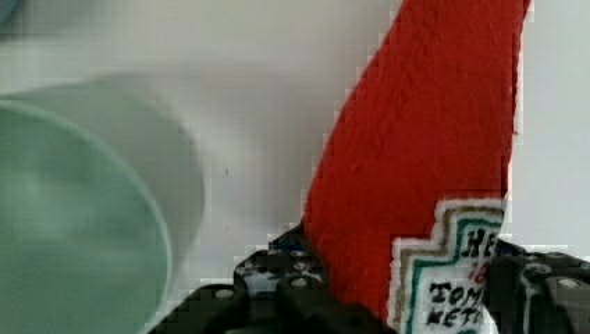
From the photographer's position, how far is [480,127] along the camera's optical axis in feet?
0.390

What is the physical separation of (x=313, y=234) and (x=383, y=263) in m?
0.023

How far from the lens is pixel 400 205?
4.73 inches

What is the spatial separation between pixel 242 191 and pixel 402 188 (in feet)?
0.390

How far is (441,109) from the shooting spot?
0.120m

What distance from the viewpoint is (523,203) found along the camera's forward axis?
0.693 feet

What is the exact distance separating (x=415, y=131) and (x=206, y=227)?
0.138 meters

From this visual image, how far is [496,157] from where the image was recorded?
0.119 meters

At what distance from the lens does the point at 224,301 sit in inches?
3.96

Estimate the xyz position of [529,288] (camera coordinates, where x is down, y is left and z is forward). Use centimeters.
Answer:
(3.4, -6.2, 11.7)

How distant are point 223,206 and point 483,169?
0.461 ft

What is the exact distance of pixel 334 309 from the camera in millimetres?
90

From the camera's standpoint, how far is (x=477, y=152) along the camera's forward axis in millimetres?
119

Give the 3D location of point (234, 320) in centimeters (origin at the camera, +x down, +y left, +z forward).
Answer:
(3.6, 1.5, 9.7)

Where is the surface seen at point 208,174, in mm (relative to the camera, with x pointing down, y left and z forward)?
(7, 49, 224)

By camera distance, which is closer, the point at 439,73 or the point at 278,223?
the point at 439,73

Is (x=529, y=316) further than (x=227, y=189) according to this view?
No

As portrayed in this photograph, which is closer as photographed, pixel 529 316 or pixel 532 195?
pixel 529 316

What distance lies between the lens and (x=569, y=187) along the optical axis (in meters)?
0.210

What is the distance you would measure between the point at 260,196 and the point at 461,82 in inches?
5.07

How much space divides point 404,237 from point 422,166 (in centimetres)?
2.0
